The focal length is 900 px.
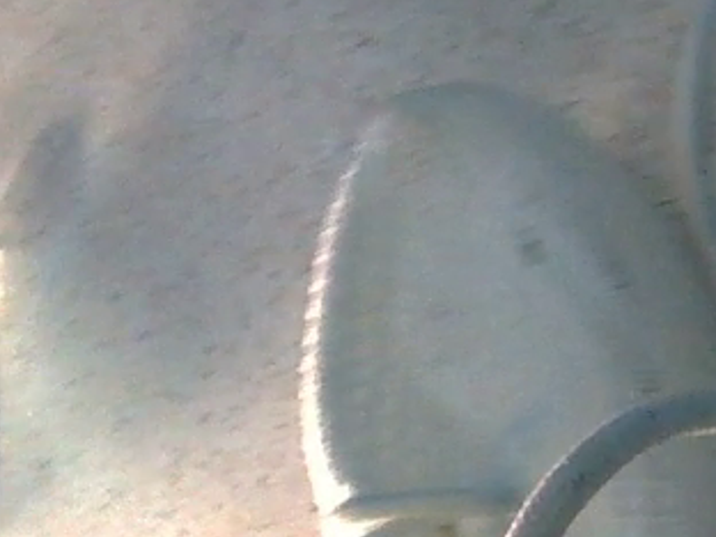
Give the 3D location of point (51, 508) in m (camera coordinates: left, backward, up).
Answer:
(0.116, -0.358, -0.092)

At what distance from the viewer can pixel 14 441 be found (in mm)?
386

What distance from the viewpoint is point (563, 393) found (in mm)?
162

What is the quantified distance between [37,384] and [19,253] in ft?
0.200

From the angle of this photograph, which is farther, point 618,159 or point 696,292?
point 618,159

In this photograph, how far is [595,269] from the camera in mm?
167

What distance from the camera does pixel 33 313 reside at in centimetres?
39.0

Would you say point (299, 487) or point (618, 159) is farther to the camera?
point (299, 487)

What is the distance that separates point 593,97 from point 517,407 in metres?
0.082

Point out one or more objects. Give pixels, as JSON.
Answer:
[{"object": "strand", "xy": [680, 430]}]

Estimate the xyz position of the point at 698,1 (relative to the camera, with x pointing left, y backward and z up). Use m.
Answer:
(-0.074, -0.191, 0.058)

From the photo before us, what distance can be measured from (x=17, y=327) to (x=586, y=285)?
297 millimetres

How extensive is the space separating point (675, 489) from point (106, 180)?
270 mm

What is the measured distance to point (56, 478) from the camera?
0.358 m

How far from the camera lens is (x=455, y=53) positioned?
24.1 cm

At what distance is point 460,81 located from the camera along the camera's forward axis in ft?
0.780

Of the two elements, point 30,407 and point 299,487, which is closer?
point 299,487

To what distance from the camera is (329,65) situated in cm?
27.7
